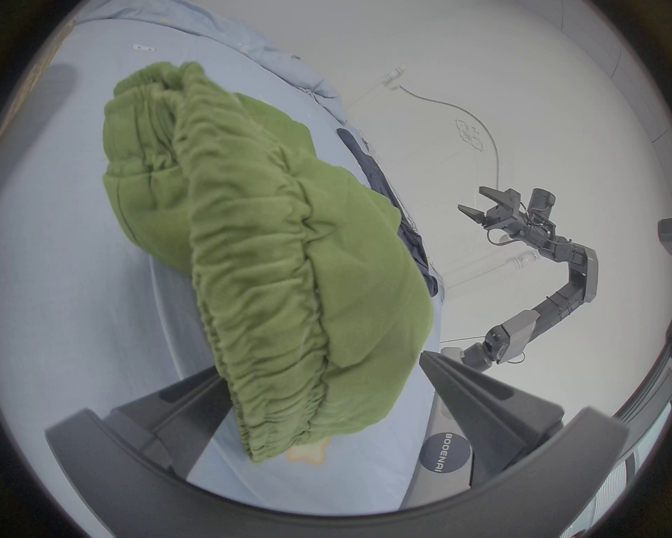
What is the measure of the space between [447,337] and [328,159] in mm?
726

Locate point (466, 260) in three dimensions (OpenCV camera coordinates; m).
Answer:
(0.645, -0.041, 0.783)

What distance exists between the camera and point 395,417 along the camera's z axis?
17.3 centimetres

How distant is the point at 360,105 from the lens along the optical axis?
98.5 centimetres

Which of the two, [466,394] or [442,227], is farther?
[442,227]

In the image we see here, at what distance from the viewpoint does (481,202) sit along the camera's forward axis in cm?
71.2

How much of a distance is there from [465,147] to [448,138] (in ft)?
0.348

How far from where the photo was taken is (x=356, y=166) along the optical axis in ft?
1.719

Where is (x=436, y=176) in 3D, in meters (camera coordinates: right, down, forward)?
(0.519, -0.480, 0.812)

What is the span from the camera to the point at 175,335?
0.208 ft

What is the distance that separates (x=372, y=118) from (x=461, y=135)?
56.8 cm

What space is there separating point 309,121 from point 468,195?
80.6cm

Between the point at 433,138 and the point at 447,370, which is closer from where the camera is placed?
the point at 447,370

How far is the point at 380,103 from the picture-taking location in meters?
0.909

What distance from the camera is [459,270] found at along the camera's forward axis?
2.650ft

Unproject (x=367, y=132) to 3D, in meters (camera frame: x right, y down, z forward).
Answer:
(0.196, -0.874, 0.993)

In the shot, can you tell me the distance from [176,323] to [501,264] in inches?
42.57

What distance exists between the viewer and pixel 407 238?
0.589 metres

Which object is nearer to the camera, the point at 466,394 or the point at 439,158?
the point at 466,394

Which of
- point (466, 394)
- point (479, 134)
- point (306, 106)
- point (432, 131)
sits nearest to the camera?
point (466, 394)

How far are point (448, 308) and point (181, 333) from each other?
91.2 centimetres

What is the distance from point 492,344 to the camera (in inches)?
13.93

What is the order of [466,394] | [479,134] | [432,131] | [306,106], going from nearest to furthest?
[466,394]
[306,106]
[479,134]
[432,131]
